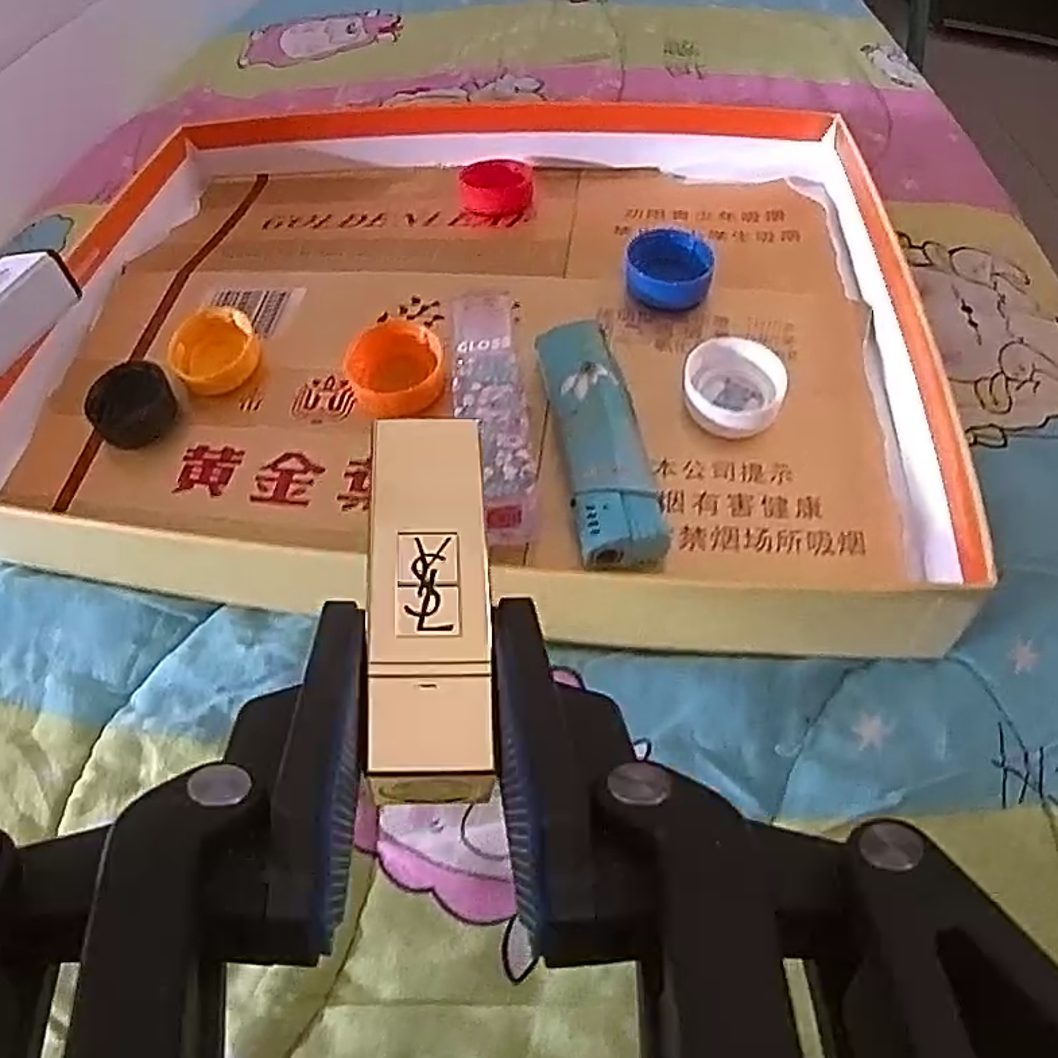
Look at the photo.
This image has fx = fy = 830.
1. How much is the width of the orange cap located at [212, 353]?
Something like 3.2 cm.
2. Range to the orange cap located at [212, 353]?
Its depth is about 27.7 cm.
